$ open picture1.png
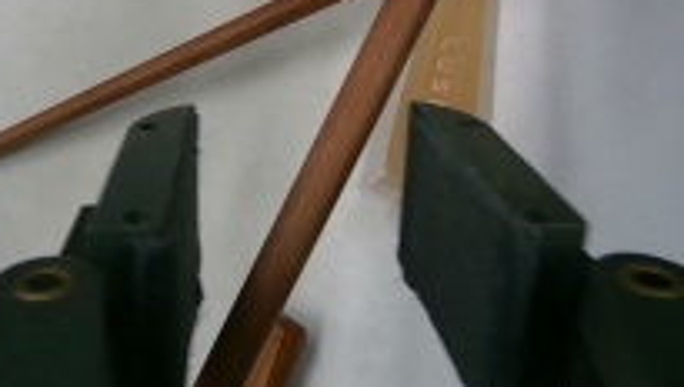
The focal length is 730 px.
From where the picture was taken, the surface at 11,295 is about 6 cm away.
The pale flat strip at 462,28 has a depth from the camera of 17 cm.
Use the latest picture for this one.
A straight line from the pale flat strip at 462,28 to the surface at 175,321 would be 12 cm long.
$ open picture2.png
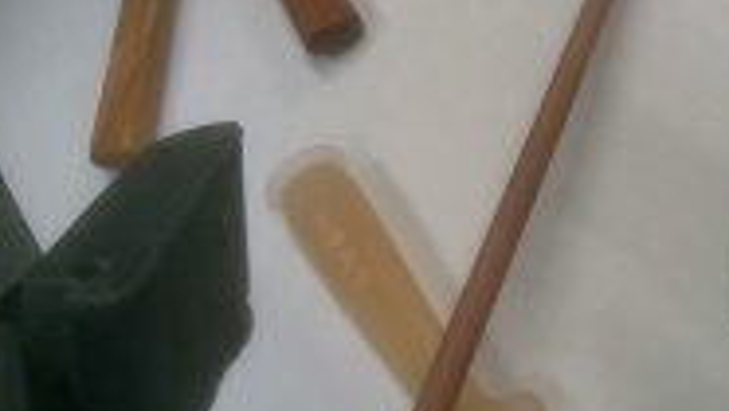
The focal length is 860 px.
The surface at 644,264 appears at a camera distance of 17 cm.
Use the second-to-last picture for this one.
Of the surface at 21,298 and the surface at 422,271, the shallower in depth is the surface at 21,298.
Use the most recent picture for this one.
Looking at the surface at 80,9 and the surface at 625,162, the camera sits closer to the surface at 625,162.
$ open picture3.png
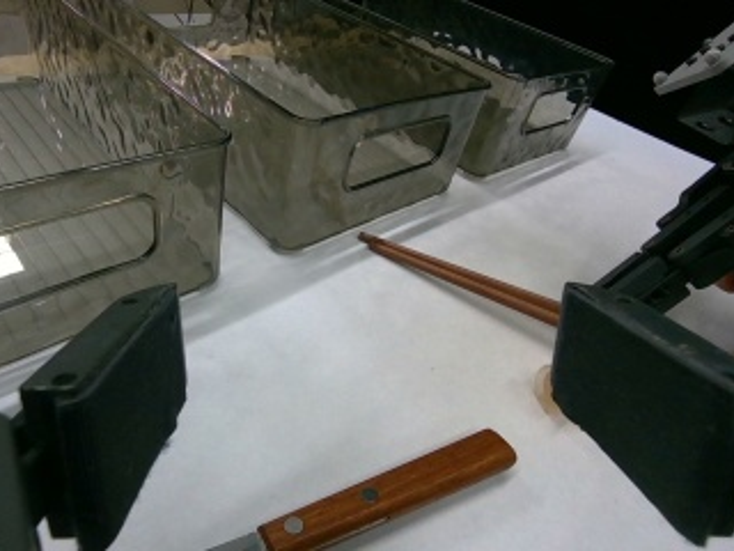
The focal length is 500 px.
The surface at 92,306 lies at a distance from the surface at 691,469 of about 19 cm.
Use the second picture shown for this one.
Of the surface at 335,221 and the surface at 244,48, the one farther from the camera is the surface at 244,48.
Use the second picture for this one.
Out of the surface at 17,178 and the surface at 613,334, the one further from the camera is the surface at 17,178.
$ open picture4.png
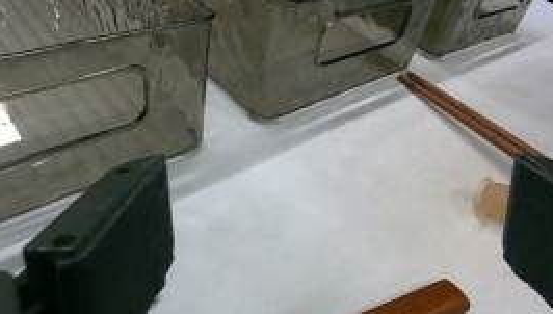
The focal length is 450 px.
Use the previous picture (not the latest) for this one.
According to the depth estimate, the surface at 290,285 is 25 cm from the camera.
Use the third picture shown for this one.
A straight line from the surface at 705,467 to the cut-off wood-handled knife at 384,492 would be 11 cm long.
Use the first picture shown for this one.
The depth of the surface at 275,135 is 18 cm.
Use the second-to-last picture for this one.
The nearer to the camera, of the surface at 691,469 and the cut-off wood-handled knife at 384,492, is the surface at 691,469.
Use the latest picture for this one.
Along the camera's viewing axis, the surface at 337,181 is 24 cm out.
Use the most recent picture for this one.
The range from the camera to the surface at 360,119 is 29 cm.
